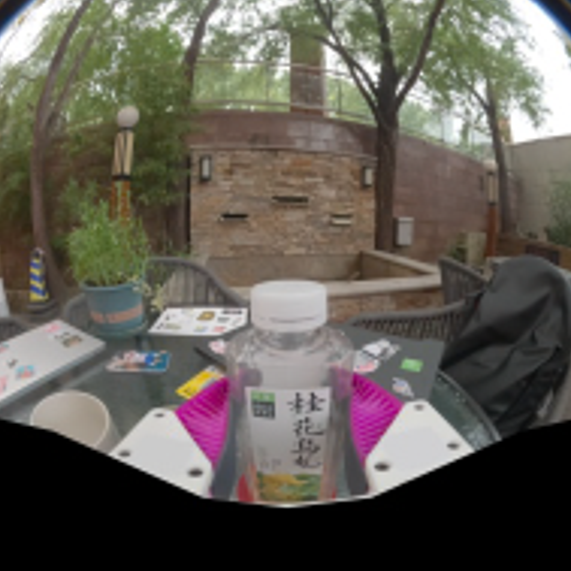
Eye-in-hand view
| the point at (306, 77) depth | 2.978 metres |
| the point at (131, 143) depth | 1.941 metres |
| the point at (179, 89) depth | 2.210 metres |
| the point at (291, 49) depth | 2.775 metres |
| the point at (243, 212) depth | 3.229 metres |
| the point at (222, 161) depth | 3.020 metres |
